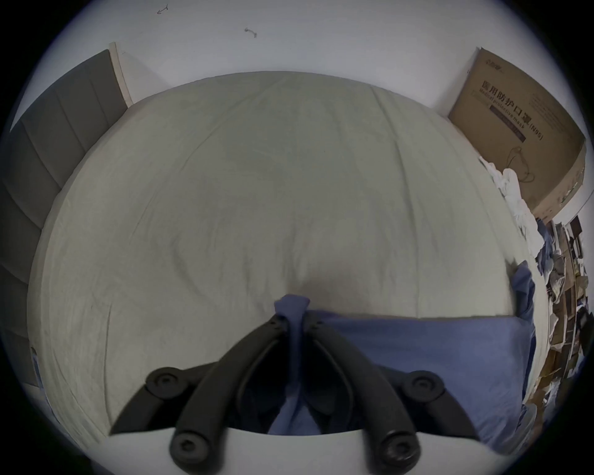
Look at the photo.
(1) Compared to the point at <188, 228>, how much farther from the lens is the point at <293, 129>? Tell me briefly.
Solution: Around 0.078 meters deeper.
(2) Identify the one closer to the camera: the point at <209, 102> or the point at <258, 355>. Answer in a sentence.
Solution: It looks like the point at <258, 355> is nearer.
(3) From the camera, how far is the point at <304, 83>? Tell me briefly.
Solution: Roughly 0.348 meters.
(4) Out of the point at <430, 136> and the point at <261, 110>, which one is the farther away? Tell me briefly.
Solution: The point at <430, 136>, by depth.
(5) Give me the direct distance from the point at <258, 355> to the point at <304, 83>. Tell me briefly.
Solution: Looks like 0.544 meters.
